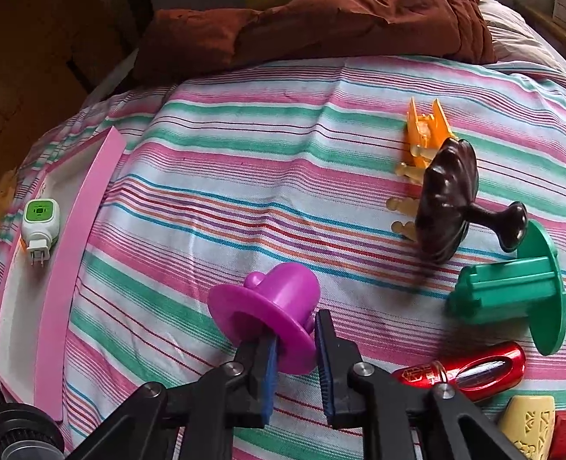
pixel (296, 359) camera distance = 3.9 inches.
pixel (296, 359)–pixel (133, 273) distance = 5.4 inches.
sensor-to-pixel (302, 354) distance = 3.8 inches.
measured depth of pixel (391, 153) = 6.7 inches.
